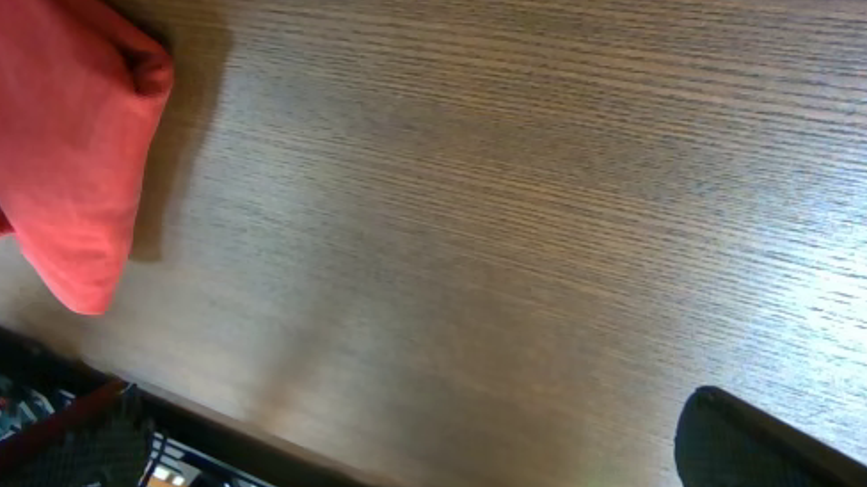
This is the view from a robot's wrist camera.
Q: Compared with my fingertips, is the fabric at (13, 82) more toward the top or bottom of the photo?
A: The fabric at (13, 82) is nearer the top of the photo than the fingertips.
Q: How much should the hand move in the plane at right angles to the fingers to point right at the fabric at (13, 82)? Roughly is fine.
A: 157 mm left and 21 mm up, roughly.
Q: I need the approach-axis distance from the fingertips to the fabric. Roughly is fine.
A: It's 149 mm.
